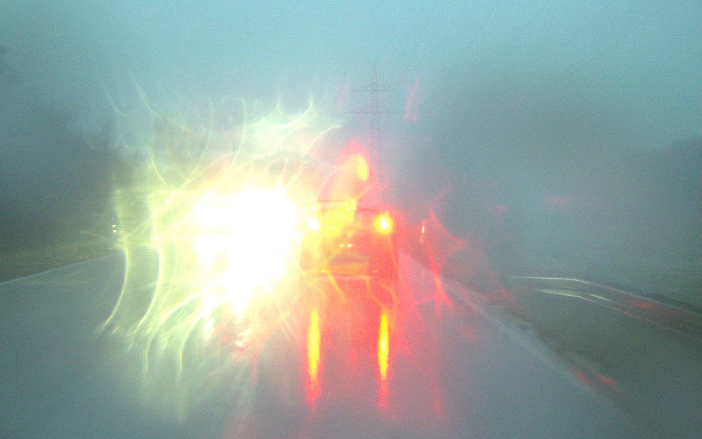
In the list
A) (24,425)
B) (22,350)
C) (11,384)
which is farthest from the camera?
(22,350)

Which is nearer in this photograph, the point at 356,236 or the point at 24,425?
the point at 24,425

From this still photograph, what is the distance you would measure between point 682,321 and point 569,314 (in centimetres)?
537

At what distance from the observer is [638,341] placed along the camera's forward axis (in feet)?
38.1

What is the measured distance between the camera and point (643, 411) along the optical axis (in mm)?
9217

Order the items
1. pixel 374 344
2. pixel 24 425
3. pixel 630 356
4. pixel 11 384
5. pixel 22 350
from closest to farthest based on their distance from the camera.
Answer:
1. pixel 24 425
2. pixel 11 384
3. pixel 630 356
4. pixel 22 350
5. pixel 374 344

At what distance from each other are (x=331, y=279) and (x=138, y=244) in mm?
19402

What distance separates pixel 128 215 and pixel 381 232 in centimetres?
1962

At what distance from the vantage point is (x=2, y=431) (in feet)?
27.1

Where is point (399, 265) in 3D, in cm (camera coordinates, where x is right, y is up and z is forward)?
(80, -80, 1996)

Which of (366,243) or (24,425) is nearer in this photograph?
(24,425)

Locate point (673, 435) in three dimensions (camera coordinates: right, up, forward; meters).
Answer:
(2.11, -1.42, 8.14)

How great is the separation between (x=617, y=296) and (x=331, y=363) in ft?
22.2

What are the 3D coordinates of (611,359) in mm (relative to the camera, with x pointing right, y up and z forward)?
(2386, -1302, 11352)

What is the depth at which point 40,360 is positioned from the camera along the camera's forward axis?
37.1 ft

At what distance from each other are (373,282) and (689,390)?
35.2ft

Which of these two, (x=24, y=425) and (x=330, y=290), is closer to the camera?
(x=24, y=425)

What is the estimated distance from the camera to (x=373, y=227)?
65.6 ft

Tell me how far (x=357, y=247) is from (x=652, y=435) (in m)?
12.0

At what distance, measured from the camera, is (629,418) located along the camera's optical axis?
8.75m

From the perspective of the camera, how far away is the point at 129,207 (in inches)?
1509

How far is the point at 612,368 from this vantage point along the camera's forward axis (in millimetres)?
11085

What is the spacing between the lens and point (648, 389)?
9.88 m
